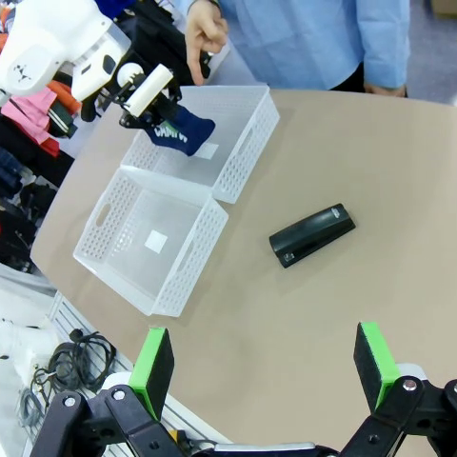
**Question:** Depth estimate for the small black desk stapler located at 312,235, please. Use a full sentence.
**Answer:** The small black desk stapler located at 312,235 sits 18.0 in from the camera.

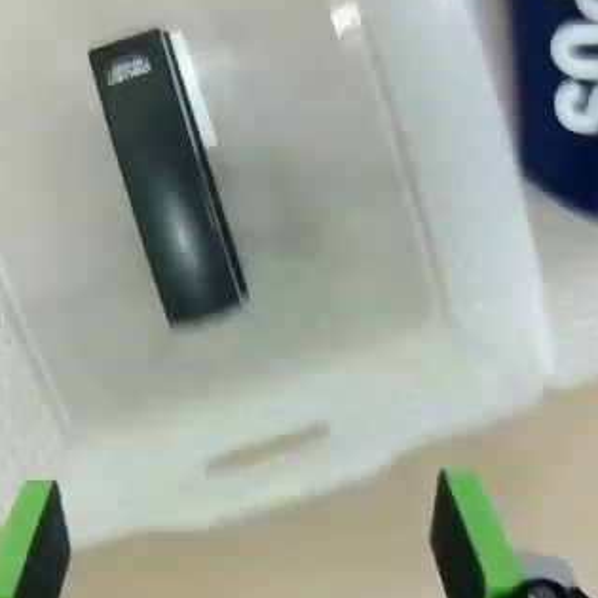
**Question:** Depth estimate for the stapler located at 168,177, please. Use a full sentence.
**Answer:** The stapler located at 168,177 sits 9.8 in from the camera.

